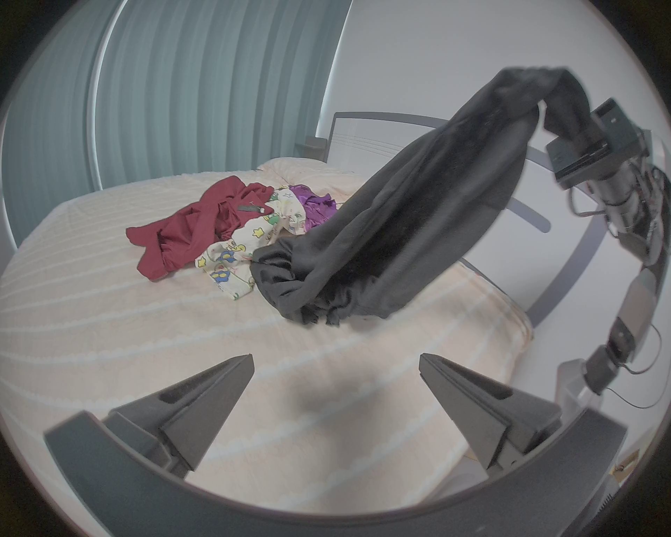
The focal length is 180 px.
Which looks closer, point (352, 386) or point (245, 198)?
point (352, 386)

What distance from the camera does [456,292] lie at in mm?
434

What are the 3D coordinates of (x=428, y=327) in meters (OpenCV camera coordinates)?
(0.186, 0.117, 0.324)

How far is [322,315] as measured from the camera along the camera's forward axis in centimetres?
30.0

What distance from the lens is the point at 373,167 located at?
0.851 m

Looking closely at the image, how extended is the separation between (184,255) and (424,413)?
485 mm

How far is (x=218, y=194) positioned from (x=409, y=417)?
0.638 metres

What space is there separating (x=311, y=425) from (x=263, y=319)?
16.9 centimetres

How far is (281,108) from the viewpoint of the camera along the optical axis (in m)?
1.097

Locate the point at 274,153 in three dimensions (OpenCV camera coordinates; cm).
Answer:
(-51.6, -97.4, 134.2)

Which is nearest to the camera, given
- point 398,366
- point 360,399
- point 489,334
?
point 360,399

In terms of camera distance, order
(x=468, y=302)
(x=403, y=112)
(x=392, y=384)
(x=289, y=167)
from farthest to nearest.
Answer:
(x=289, y=167) → (x=403, y=112) → (x=468, y=302) → (x=392, y=384)

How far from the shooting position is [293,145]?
54.41 inches

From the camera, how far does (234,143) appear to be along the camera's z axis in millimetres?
1094

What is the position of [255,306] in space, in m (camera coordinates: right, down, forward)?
(-0.134, 0.065, 0.286)

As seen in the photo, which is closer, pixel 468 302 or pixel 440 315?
pixel 440 315

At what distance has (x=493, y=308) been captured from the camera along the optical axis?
0.410 metres

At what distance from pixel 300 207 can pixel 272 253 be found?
0.597 ft

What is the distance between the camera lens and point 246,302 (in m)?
0.288

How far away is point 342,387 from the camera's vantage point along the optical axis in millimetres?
215

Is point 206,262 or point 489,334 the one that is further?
point 489,334

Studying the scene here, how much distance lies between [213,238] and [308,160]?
1002 millimetres

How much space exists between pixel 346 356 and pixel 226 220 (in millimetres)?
379
